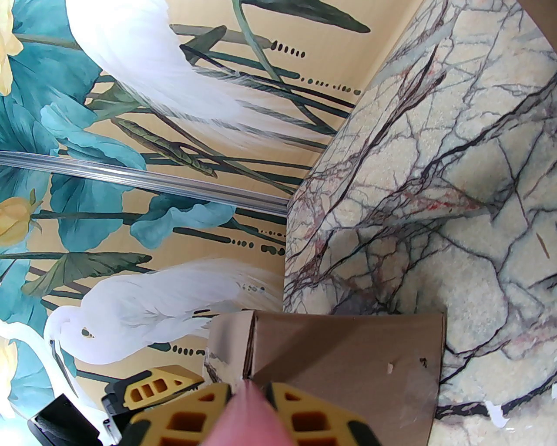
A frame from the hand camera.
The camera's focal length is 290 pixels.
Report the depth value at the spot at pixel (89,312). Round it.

58 centimetres.

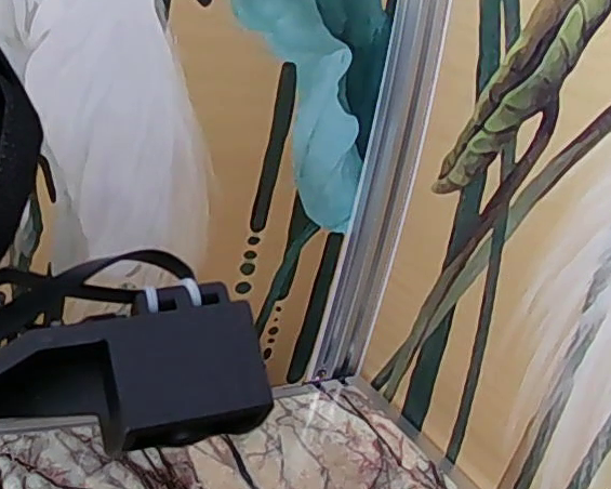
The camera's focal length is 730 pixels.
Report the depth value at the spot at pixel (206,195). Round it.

58 centimetres.

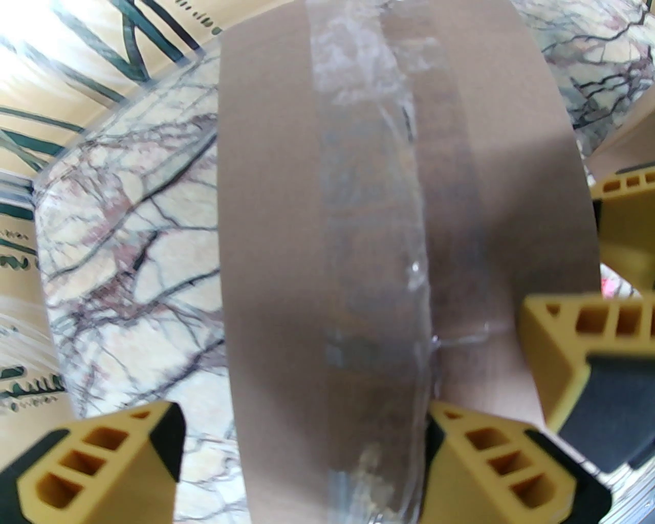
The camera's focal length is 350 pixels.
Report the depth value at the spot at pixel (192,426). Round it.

29 centimetres.

